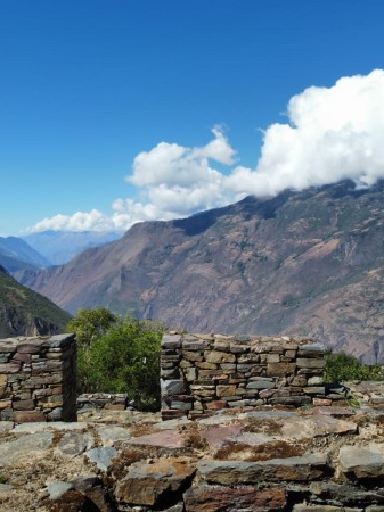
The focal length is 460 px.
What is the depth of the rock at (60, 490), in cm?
444.9
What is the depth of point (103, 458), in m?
5.027
